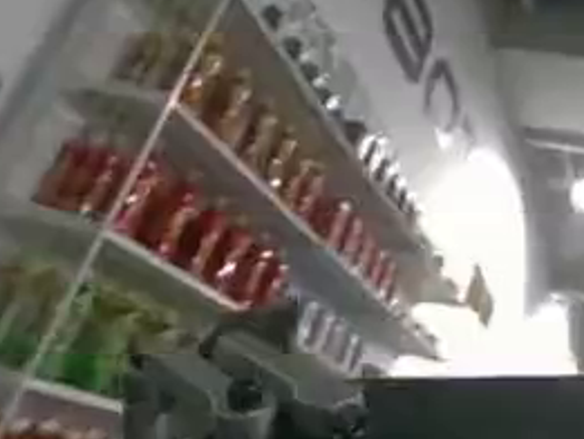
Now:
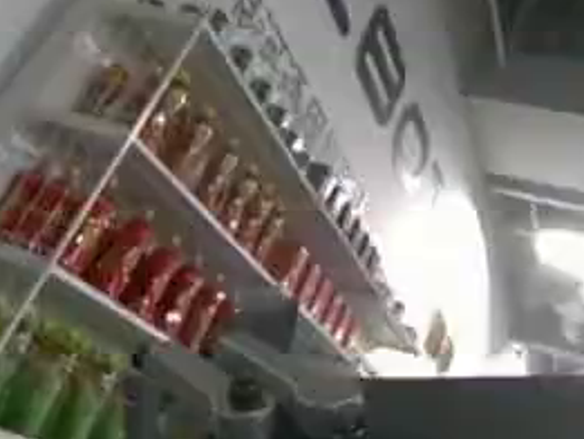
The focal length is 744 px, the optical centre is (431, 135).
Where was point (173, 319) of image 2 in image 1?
[224, 276]
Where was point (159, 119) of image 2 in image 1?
[196, 83]
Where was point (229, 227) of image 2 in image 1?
[271, 187]
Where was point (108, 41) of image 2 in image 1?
[141, 8]
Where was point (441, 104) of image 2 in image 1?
[470, 57]
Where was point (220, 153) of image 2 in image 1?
[257, 114]
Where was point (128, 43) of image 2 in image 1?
[161, 9]
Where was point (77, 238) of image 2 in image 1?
[128, 200]
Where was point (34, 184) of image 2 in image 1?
[81, 152]
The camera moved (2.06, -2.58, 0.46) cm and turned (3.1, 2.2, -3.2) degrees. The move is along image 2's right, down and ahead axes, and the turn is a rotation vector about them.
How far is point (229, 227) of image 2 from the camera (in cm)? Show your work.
Same point in image 1: (271, 187)
Lens distortion: small
Corrected for the turn = (271, 187) rotated by (-3.1, -2.2, 3.2) degrees = (236, 218)
Parallax in y = 218 - 227 = -9 px, too small to triangulate
Depth by eye: about 217.5 cm
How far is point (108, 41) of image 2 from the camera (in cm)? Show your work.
Same point in image 1: (141, 8)
Lens distortion: small
Corrected for the turn = (141, 8) rotated by (-3.1, -2.2, 3.2) degrees = (117, 31)
Parallax in y = 31 - 41 = -10 px
Pixels from centre = 31 - 135 = -104 px
Depth = (focal length * move down - pixels from centre * move ahead) / parallax = (744 * (-2.58) - (-104) * 0.46) / (-10) = (-1919.52 - (-47.84)) / (-10) = -1871.68 / (-10) = 187.2 cm
